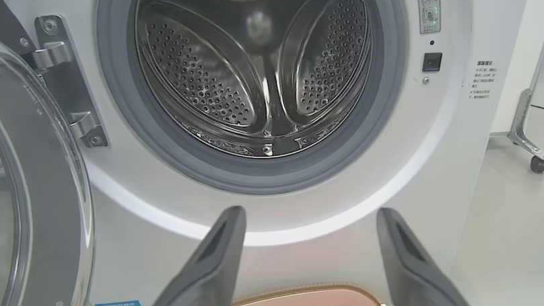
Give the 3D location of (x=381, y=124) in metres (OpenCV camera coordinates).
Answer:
(0.133, -0.034, 0.392)

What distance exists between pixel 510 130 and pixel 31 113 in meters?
1.29

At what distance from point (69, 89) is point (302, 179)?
26.6 centimetres

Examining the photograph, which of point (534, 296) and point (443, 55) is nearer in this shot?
point (443, 55)

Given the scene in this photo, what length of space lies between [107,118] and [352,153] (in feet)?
0.93

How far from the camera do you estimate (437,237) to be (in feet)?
1.54

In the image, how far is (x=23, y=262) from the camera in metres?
0.27

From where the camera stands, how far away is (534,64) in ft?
3.07

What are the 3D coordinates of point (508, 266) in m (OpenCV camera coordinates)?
(0.505, 0.245, 0.639)

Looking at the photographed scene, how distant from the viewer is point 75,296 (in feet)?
0.79

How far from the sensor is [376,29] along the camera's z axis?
0.35 metres

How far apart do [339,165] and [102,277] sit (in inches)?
14.00

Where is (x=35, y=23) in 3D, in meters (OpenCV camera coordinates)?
(-0.215, -0.118, 0.327)

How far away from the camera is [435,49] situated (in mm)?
352

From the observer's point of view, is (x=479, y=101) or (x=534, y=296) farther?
(x=534, y=296)

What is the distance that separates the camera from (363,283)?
508mm

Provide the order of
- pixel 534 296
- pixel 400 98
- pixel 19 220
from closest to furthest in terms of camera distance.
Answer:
pixel 19 220, pixel 400 98, pixel 534 296

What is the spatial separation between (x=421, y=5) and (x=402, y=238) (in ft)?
1.08

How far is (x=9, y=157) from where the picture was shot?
260mm

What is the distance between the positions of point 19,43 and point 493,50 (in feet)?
1.47

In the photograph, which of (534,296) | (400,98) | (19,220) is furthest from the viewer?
(534,296)

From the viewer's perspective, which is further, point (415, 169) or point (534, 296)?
point (534, 296)

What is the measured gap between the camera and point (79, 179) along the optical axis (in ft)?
0.79
